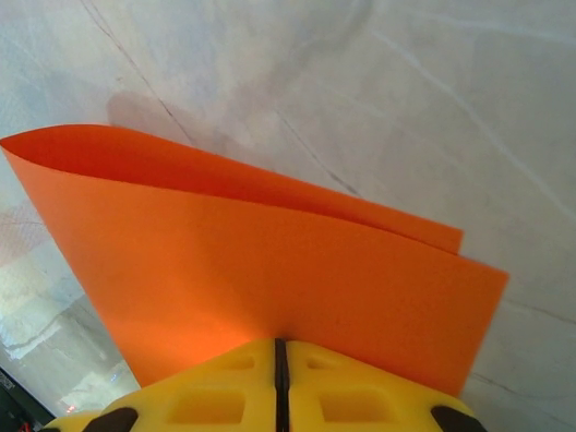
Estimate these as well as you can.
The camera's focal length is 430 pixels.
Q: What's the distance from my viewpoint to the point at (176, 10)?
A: approx. 6.2 cm
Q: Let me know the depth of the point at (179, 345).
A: approx. 11.4 cm
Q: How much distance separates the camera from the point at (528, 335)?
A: approx. 5.8 cm
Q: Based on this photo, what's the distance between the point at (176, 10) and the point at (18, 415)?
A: approx. 49.5 cm
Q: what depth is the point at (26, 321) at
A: approx. 23.9 cm
